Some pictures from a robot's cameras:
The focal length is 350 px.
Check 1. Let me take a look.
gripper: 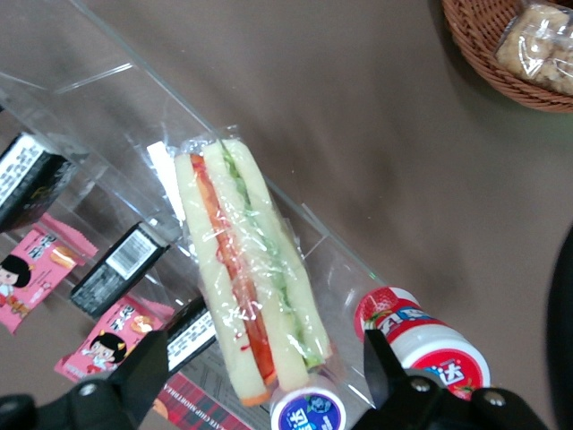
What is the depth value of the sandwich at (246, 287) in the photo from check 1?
16.1 cm
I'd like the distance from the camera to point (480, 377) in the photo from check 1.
17.8 cm
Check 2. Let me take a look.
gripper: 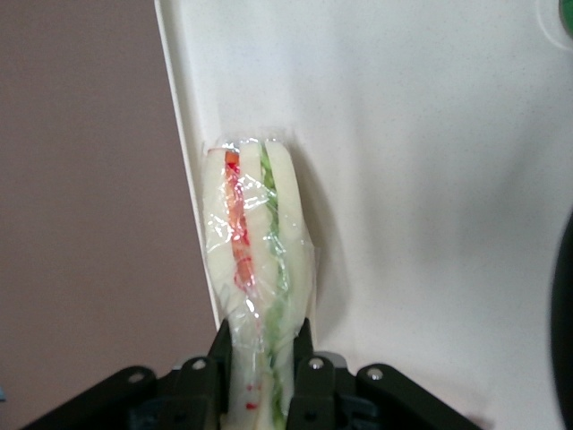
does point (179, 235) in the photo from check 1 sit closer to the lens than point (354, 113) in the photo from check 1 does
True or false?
true
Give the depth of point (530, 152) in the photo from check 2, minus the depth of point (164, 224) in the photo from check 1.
-7.6 cm
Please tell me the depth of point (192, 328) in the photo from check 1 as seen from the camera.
25.4 cm
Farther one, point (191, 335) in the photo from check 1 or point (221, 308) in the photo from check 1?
point (191, 335) in the photo from check 1
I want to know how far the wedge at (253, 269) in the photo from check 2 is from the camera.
14.7 cm
